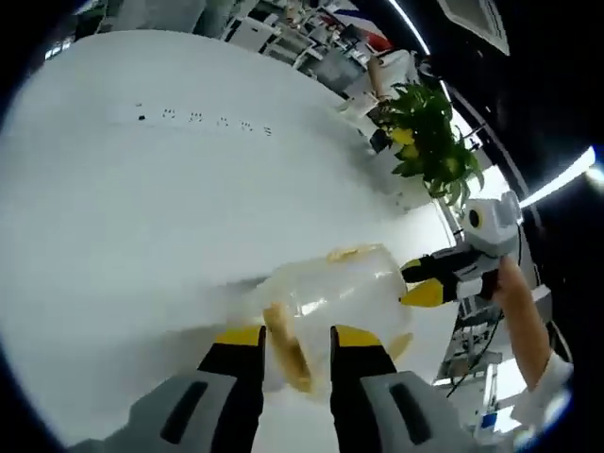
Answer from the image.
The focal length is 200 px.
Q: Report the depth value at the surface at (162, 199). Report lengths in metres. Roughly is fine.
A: 0.16m
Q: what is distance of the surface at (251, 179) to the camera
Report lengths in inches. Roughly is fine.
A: 10in
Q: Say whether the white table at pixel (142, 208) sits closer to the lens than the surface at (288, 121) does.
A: Yes
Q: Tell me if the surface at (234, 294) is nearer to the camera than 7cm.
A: No
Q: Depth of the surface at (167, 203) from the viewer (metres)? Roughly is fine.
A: 0.17m
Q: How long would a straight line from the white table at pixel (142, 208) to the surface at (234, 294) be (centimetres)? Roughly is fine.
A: 12cm
